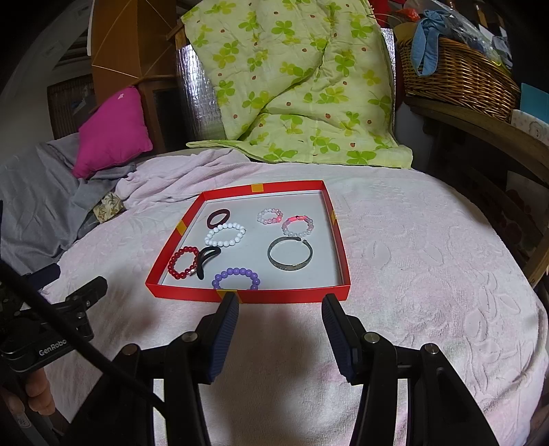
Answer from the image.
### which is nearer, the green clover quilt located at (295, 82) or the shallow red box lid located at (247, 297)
The shallow red box lid, I think.

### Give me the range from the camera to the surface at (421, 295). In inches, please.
Its depth is about 8.9 inches.

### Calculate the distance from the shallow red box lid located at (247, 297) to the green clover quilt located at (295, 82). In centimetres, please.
Somewhere around 83.5 centimetres.

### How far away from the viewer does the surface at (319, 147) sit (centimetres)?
Depth: 66.7 centimetres.

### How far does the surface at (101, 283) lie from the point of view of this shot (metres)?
Roughly 0.141 metres from the viewpoint.

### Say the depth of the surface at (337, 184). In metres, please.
That's 0.474 metres.

